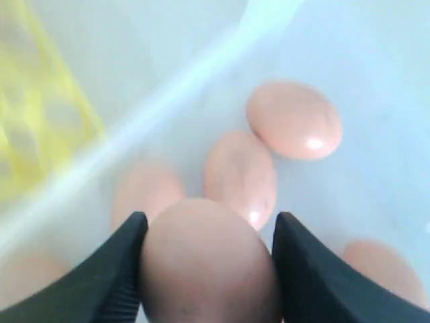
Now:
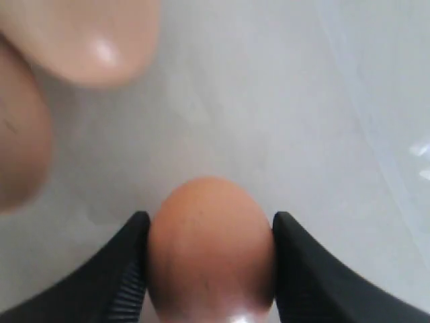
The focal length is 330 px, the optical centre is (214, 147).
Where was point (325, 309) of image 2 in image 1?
on the gripper
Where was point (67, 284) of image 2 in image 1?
on the gripper
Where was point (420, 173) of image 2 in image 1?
out of view
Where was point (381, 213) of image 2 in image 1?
out of view
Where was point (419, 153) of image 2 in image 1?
out of view
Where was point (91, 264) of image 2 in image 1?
on the gripper
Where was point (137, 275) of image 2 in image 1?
on the gripper
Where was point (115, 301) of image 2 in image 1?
on the gripper
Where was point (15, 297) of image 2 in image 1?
out of view
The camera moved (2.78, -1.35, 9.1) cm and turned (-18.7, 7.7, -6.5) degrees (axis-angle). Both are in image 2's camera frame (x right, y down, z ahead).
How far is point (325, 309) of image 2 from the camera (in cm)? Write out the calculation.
Match in image 1: it moves with the camera, so can't triangulate
Depth ≈ 7.2 cm
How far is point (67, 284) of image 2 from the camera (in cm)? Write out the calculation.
Match in image 1: it moves with the camera, so can't triangulate
Depth ≈ 7.4 cm
